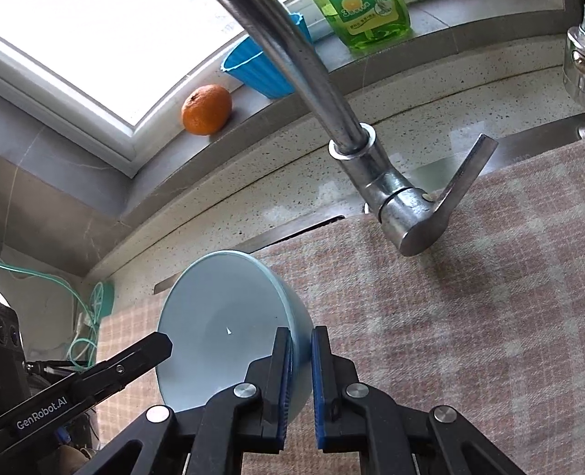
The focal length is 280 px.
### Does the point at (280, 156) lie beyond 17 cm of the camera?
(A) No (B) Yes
(B) Yes

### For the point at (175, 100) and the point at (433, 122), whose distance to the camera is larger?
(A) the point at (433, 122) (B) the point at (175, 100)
(B) the point at (175, 100)

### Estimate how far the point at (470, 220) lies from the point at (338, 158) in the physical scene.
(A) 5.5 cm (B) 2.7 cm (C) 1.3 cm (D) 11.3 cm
(D) 11.3 cm

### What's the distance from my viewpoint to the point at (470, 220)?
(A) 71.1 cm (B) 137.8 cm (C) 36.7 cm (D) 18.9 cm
(D) 18.9 cm

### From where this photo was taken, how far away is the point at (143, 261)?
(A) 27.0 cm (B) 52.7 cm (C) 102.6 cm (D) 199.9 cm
(B) 52.7 cm

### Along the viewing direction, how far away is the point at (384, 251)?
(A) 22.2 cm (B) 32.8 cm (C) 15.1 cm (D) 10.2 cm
(A) 22.2 cm

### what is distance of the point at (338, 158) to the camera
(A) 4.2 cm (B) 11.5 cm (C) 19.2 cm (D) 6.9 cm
(C) 19.2 cm

